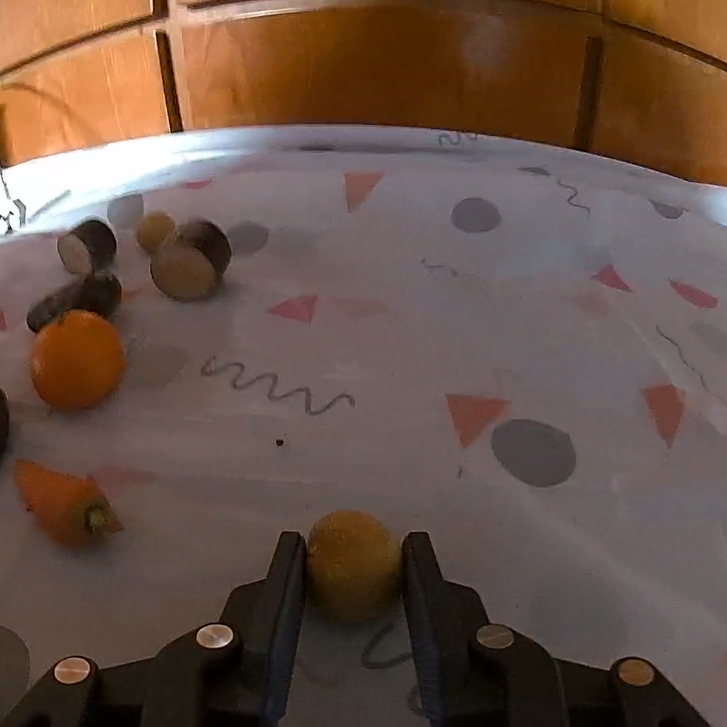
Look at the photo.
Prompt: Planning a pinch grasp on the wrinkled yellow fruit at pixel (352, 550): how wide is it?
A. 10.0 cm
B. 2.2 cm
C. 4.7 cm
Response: B

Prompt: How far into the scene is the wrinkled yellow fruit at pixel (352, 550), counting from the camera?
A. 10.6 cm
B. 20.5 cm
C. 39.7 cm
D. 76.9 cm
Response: A

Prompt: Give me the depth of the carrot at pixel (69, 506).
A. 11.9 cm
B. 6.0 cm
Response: A

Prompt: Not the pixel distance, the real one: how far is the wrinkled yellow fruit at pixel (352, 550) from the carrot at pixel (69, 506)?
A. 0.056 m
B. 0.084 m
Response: B

